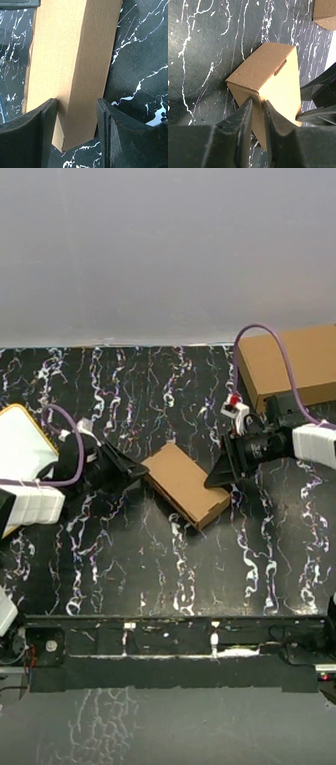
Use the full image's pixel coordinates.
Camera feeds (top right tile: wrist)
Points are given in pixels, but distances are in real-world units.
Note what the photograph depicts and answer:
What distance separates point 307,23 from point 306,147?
1.209 ft

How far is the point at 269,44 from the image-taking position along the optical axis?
0.19 m

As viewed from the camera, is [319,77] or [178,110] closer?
[178,110]

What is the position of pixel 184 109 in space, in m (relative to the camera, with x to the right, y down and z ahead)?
(-0.064, 0.024, 0.133)

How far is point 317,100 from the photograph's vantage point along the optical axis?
29.6cm

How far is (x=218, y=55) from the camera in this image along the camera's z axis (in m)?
0.15

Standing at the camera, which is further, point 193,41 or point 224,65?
point 224,65

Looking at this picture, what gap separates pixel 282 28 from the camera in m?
0.24

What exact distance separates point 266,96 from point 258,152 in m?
0.18

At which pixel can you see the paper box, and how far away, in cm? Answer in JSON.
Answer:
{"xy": [269, 70], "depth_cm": 15.3}

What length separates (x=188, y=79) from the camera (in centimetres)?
12.9

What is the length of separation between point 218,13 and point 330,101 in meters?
0.26

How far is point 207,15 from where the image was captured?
13.0 cm

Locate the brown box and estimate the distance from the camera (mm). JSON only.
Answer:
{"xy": [331, 14], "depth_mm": 322}

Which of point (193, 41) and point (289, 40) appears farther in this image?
point (289, 40)

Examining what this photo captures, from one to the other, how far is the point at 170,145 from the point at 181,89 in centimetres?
10.5

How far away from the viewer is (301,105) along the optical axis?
0.45 m

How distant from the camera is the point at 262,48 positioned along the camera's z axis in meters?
0.19

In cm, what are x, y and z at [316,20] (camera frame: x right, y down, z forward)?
(17.1, -16.7, 35.0)
